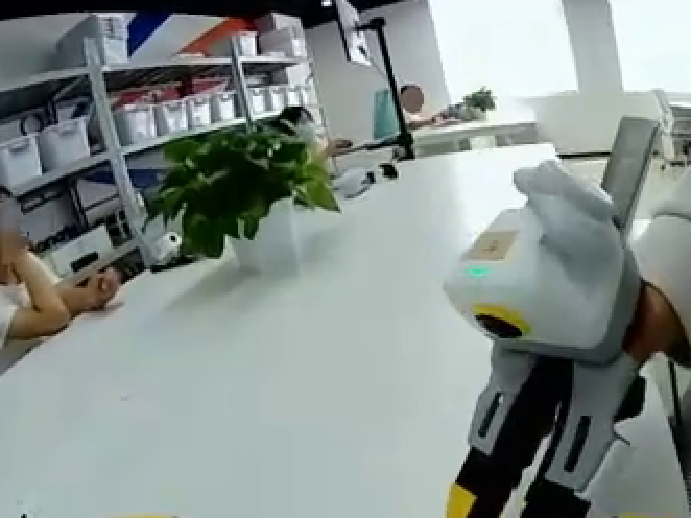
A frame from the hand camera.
The depth of the spot at [159, 498] is 0.328 m.
As far as I can tell, the spot at [74, 186] is 2.524 m from the camera.
In this photo, of the spot at [301, 153] and the spot at [266, 297], the more distant one is the spot at [301, 153].
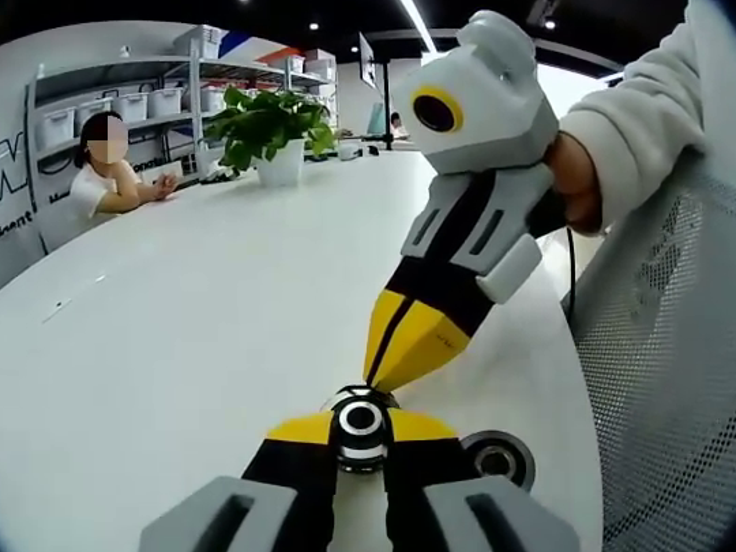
The depth of the spot at [180, 438] is 0.121 m.
As far as I can tell, the spot at [320, 278] is 0.282 m from the camera.
In this photo, of the spot at [413, 229] and the wheel @ [360, 427], the more distant one is the spot at [413, 229].
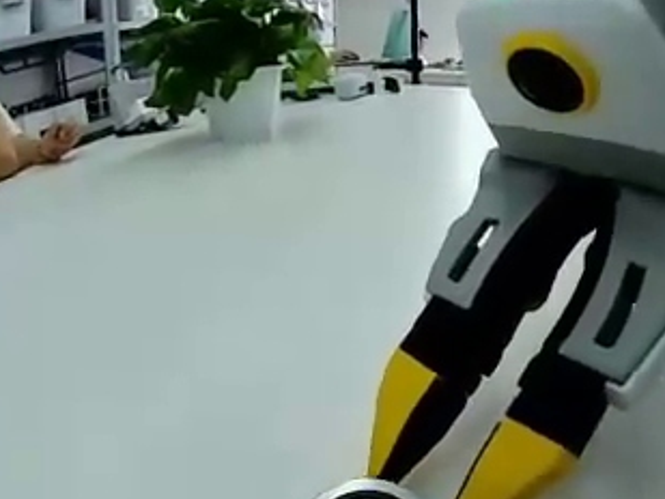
The depth of the spot at [65, 442] is 0.174 m.
As far as I can tell, the spot at [216, 383] is 0.208 m from the camera.
In this photo, of the spot at [371, 145] and the spot at [603, 379], the more distant one is the spot at [371, 145].
